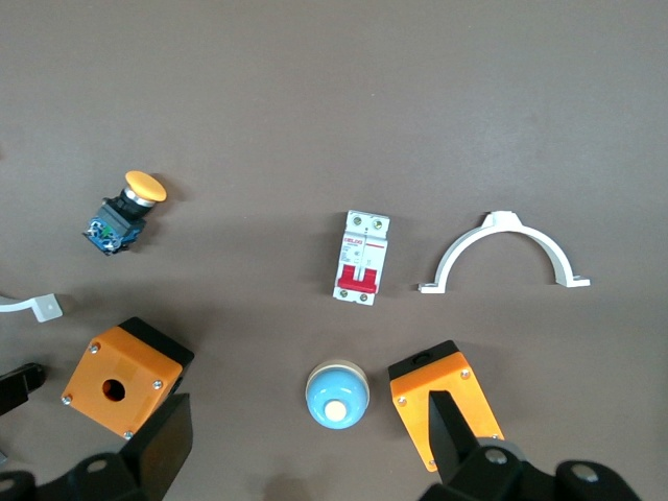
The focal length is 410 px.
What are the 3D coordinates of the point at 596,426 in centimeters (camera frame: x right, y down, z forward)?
(26.2, 17.5, 40.3)

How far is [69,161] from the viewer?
0.396m

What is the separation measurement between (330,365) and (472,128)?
261mm

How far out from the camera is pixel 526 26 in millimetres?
352

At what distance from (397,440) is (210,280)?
25.4cm

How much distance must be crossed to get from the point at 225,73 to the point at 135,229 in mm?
170

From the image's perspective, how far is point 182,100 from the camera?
38.0 centimetres

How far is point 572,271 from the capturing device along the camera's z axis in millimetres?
382

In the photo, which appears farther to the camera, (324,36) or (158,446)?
(324,36)

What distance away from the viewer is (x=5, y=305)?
39.9 cm

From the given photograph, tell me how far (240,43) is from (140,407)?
0.341 m

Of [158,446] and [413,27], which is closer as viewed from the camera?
[158,446]

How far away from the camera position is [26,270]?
1.363 ft

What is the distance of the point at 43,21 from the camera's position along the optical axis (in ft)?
1.239

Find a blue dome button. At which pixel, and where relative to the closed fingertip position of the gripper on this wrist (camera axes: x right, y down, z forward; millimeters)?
(336, 395), offset (11, 72, 208)

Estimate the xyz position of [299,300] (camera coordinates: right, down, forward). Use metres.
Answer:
(-0.037, 0.048, 0.402)

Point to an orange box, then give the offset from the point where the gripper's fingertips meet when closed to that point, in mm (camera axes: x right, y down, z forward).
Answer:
[418,413], offset (80, 78, 180)

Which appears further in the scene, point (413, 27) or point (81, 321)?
point (81, 321)

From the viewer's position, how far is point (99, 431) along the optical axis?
438 mm
